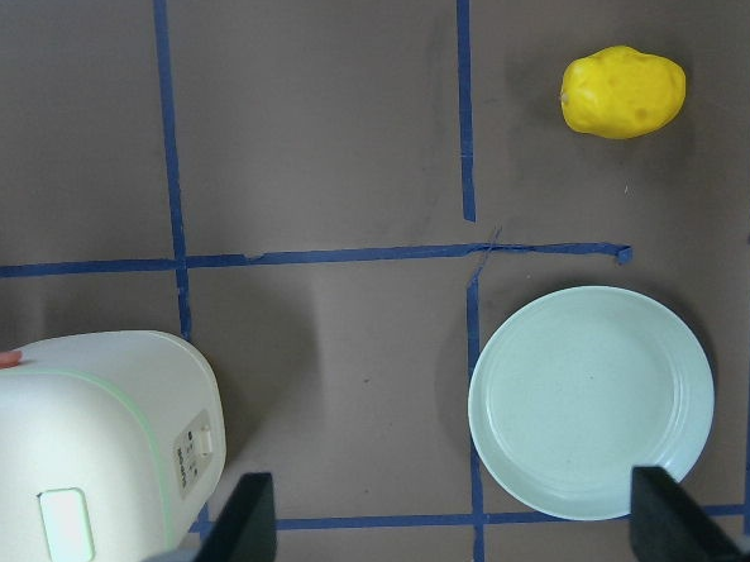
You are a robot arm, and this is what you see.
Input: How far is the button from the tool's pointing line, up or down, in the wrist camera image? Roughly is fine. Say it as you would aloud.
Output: down by ten centimetres
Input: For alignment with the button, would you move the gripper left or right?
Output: left
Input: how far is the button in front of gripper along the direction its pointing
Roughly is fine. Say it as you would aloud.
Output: sixteen centimetres
